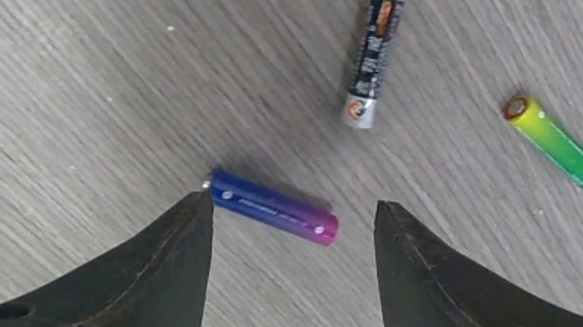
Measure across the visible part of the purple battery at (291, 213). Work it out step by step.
True span ≈ 4.5 cm
Opposite edges: (205, 182), (338, 231)
Span in the image = sqrt((338 - 205)^2 + (231 - 182)^2) = 142 px
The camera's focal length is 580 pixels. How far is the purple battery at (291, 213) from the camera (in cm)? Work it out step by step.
Depth = focal length * true span / span in the image = 580 * 4.5 / 142 = 18.4 cm
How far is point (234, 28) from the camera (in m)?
0.158
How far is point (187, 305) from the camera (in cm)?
11.4
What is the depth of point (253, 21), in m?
0.158
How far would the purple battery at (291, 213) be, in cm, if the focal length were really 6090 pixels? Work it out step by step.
Depth = focal length * true span / span in the image = 6090 * 4.5 / 142 = 193.0 cm
